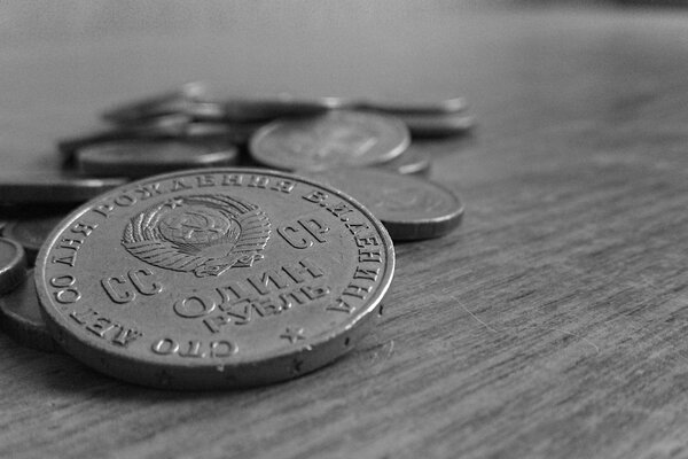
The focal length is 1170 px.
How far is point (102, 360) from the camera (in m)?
0.095
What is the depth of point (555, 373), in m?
0.097
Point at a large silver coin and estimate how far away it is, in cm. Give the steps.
Location: (215, 279)
Endpoints: (39, 289), (393, 265)
Size in the image = sqrt((393 - 39)^2 + (289 - 265)^2) = 355 px
Physical size: about 3.1 cm
Distance = focal length * physical size / size in the image = 1170 * 3.1 / 355 = 10.2 cm
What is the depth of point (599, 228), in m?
0.126
